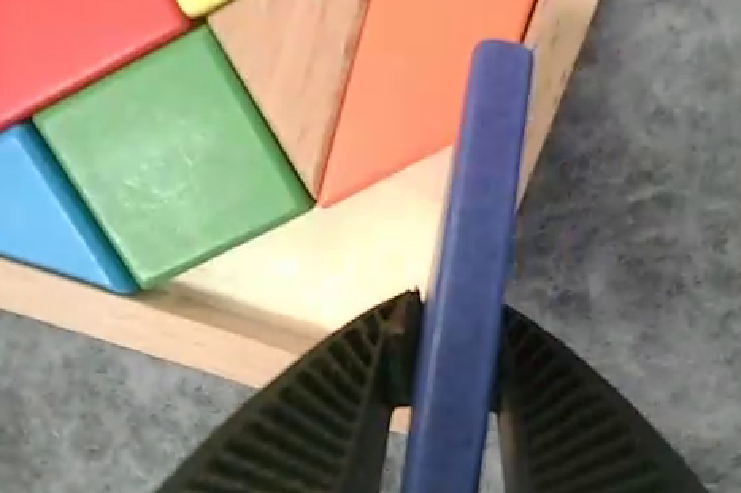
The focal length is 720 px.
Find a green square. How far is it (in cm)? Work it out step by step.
Location: (172, 156)
Edge pixels: (119, 70), (225, 249)
Size in the image = sqrt((225 - 119)^2 + (249 - 70)^2) = 208 px
True size ≈ 3.6 cm
Depth = focal length * true size / size in the image = 720 * 3.6 / 208 = 12.5 cm
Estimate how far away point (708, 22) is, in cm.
12.9
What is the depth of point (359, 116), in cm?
12.5
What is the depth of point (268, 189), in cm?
12.8
